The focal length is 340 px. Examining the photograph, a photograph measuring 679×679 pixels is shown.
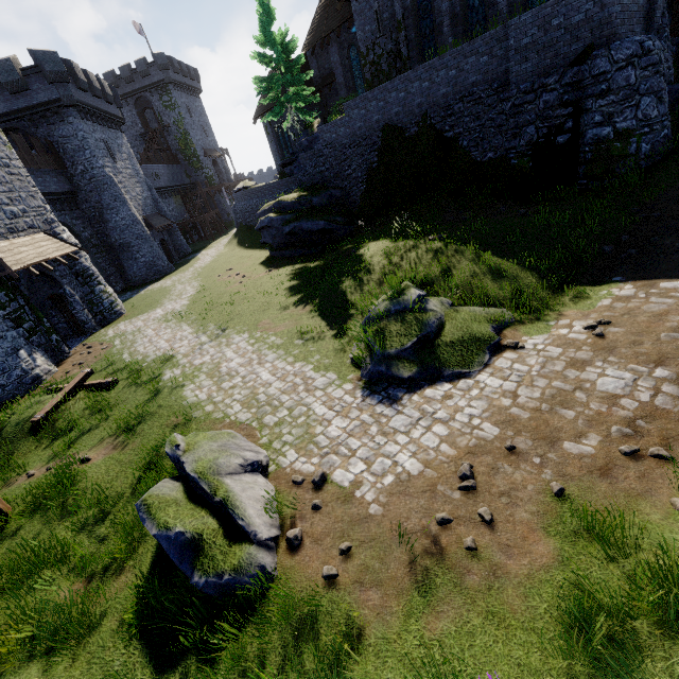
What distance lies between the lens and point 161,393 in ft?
35.2

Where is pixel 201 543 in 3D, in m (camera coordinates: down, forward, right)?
(2.96, 4.91, -2.00)

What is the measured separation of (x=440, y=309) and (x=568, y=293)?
354 cm

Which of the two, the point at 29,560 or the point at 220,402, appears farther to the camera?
the point at 220,402

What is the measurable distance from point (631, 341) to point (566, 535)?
4.68m

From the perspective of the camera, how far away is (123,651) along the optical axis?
456 centimetres

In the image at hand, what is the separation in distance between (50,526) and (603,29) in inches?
823

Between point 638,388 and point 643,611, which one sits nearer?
point 643,611

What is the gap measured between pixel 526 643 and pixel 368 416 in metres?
4.37

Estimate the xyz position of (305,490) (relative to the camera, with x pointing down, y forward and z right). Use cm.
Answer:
(274, 614, -62)

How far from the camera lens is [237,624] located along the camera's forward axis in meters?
4.41

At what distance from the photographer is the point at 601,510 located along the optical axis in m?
4.60

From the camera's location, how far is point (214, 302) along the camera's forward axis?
1888cm

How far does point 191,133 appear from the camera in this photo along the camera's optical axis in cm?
5072

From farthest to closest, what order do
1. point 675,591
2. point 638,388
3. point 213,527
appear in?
point 638,388 > point 213,527 > point 675,591

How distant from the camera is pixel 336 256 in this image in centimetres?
1794

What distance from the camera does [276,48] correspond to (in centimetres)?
2267

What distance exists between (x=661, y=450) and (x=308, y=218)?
21309 millimetres

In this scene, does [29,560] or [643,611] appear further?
[29,560]

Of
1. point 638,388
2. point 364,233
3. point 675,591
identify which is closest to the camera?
point 675,591

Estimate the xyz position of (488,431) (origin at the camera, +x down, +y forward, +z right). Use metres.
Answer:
(1.69, 6.26, 2.75)

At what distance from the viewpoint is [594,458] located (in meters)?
5.27

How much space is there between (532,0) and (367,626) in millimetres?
24055
